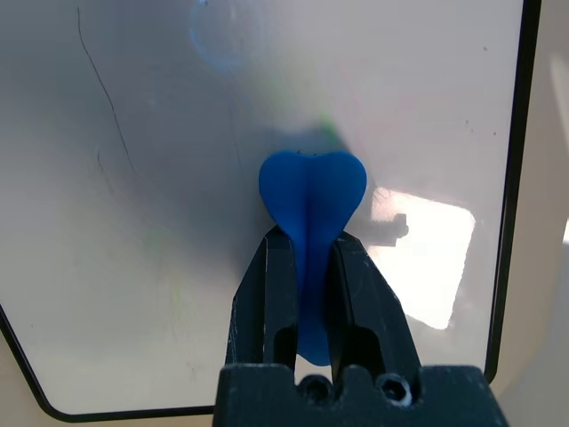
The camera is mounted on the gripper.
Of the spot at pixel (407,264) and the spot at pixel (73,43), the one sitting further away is the spot at pixel (407,264).
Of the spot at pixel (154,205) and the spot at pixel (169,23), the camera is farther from the spot at pixel (154,205).
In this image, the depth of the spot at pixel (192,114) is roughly 11.6 cm.
